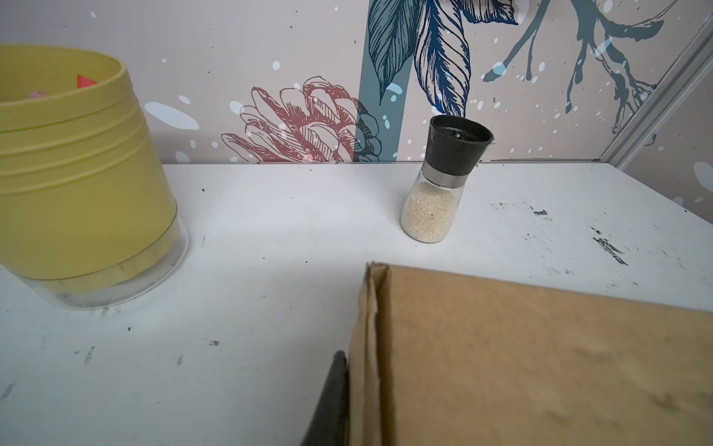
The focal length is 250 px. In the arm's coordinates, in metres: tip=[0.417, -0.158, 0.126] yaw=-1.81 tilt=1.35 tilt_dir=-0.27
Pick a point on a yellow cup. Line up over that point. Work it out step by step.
Yellow cup: at (87, 203)
Spot straight below the gripper: (352, 362)
Gap right in the picture ≈ -0.166 m
Gap up in the picture ≈ 0.088 m
Picture right, in the arm's axes = (cos(yaw), sin(yaw)) = (cos(-1.81), sin(-1.81)) = (-0.237, -0.972)
Picture up, in the arm's axes = (-sin(yaw), cos(yaw)) = (0.972, -0.237)
Move = gap right * picture right + gap up * picture up = -0.166 * (-0.237, -0.972) + 0.088 * (0.972, -0.237) = (0.125, 0.140) m
New position = tip + move = (0.417, -0.158) + (0.125, 0.140) = (0.542, -0.018) m
Distance to move = sqrt(0.125^2 + 0.140^2) = 0.188 m
Lined up already (within 0.02 m)? 0.188 >= 0.02, so no
